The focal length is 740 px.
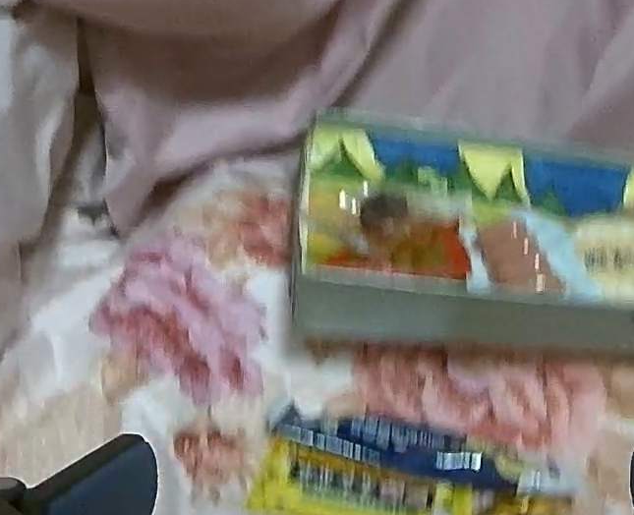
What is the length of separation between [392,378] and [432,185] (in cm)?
20.3

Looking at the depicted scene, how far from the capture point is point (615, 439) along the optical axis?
0.394 meters

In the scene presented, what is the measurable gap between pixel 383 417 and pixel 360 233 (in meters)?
0.102

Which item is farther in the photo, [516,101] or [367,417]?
[516,101]

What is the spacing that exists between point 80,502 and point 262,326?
0.309m

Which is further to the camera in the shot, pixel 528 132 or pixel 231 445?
pixel 528 132

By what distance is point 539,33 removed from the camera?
632 mm

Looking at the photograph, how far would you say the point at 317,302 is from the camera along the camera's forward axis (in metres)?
0.351

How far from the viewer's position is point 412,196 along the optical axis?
1.563 feet

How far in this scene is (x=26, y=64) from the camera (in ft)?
1.255

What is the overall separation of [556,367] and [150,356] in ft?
0.743

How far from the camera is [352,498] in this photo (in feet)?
1.136

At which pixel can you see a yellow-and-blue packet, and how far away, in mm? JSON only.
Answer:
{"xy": [367, 472], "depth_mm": 359}

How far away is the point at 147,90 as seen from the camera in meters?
0.489

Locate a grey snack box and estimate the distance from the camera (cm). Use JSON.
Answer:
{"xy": [571, 325], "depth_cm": 35.5}

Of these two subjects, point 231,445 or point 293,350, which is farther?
point 293,350

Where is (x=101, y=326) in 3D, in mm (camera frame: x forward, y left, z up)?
(422, 128, -40)

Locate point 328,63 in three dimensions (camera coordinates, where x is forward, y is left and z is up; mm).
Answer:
(583, -8, 157)

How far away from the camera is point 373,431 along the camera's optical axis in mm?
376
